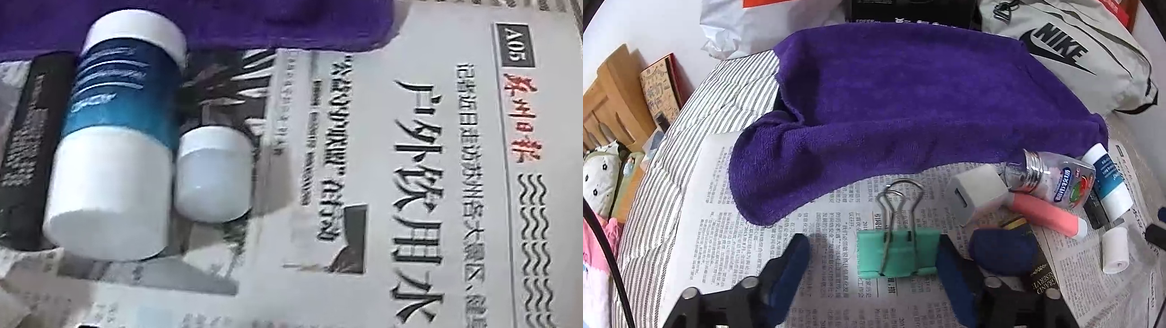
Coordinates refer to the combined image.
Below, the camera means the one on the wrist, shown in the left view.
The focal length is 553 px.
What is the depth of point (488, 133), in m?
0.18
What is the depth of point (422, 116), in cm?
18.3
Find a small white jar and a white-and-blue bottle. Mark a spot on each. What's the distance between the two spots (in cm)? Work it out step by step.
Small white jar: at (213, 173), depth ≈ 15.7 cm
White-and-blue bottle: at (118, 136), depth ≈ 14.5 cm
Offset in the image plane ≈ 2.7 cm
Depth offset = 15.7 - 14.5 = 1.2 cm
Total distance = sqrt(offset in the image plane^2 + depth offset^2) = sqrt(2.7^2 + 1.2^2) = 3.0 cm
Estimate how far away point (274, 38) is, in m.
0.20
